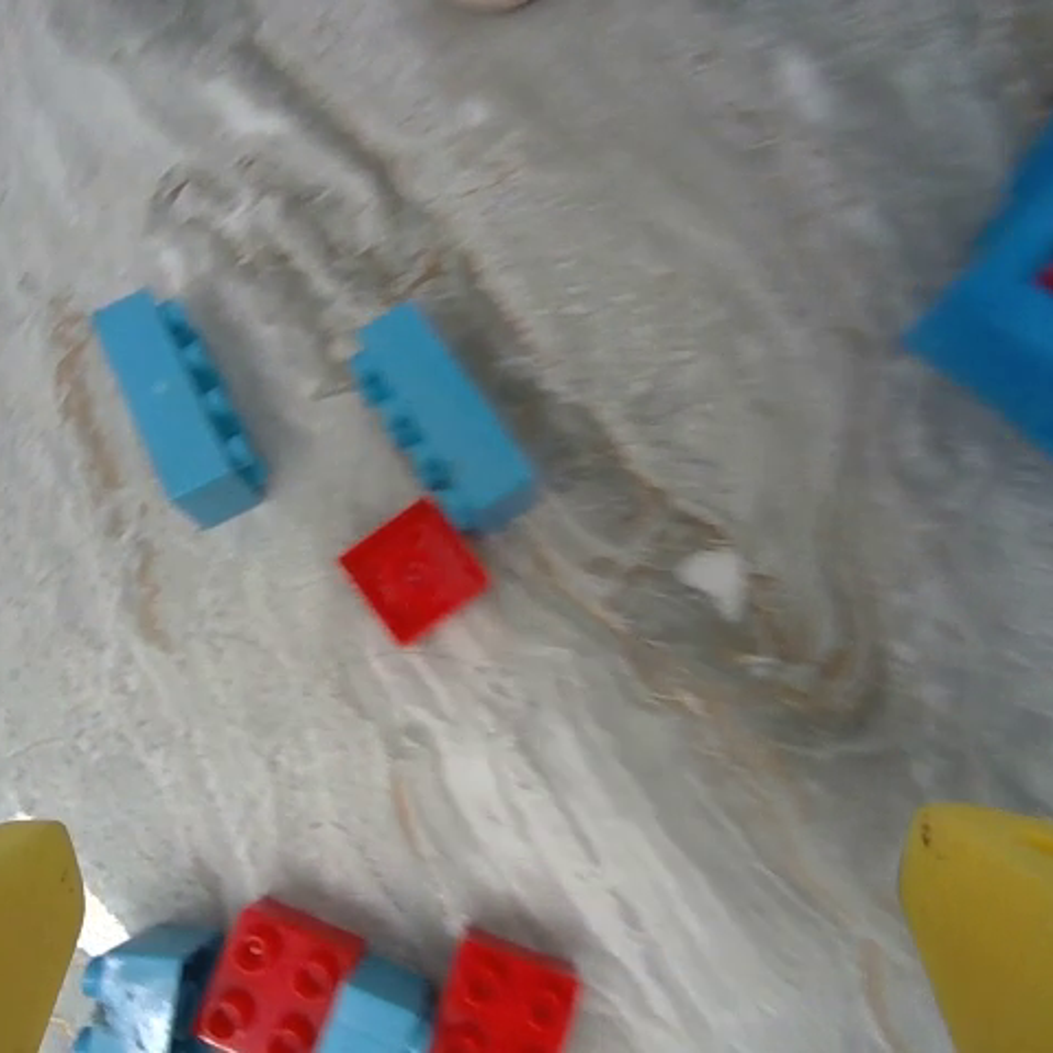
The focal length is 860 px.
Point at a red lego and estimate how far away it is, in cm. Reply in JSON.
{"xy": [286, 964], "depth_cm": 21.1}
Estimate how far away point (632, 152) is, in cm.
29.1
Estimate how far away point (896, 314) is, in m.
0.27
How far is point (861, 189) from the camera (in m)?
0.28
